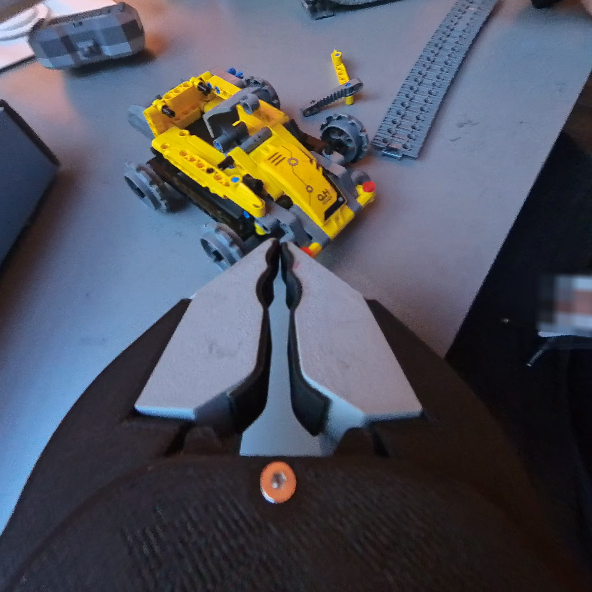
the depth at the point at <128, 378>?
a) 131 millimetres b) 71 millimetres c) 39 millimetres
b
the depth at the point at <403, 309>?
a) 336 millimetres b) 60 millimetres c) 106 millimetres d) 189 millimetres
d
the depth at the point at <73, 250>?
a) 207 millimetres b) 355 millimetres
a
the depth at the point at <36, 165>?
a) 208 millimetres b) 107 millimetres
a
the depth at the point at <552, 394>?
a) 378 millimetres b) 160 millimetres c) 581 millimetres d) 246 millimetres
d
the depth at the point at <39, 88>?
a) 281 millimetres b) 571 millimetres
a
